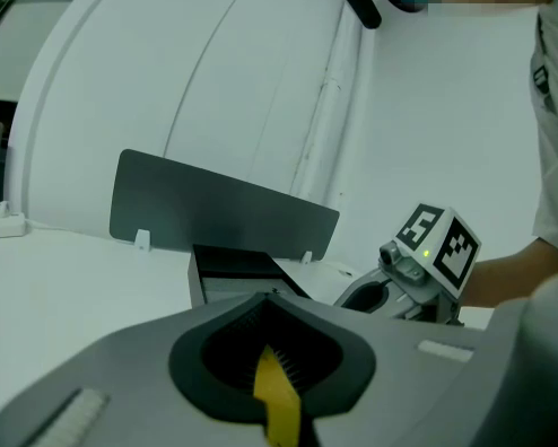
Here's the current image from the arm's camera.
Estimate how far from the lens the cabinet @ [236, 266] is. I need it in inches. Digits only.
13.8

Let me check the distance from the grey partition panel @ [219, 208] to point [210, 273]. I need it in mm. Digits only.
218

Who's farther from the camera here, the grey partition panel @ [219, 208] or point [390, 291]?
grey partition panel @ [219, 208]

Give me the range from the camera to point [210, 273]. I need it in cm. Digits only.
29.8

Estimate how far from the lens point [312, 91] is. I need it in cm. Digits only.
63.8

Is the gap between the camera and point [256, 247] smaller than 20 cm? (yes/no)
no

